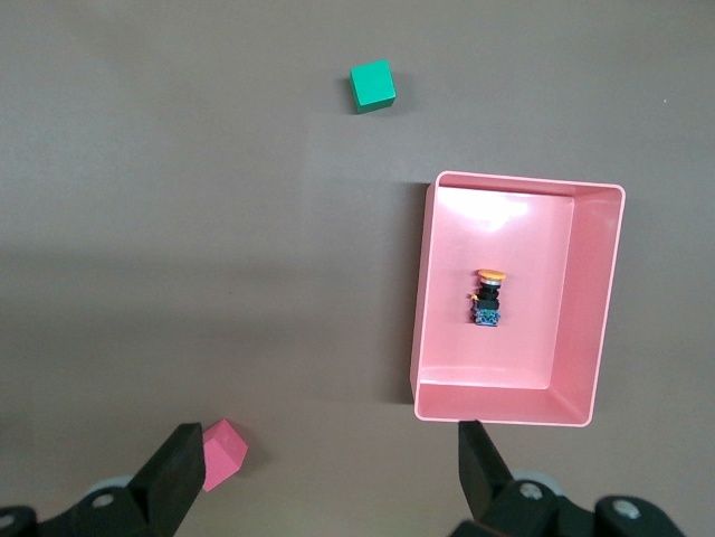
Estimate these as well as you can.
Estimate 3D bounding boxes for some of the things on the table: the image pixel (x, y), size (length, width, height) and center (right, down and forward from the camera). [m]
green cube: [372, 84]; [0.055, 0.053, 0.047]; [0.019, -0.241, 0.582] m

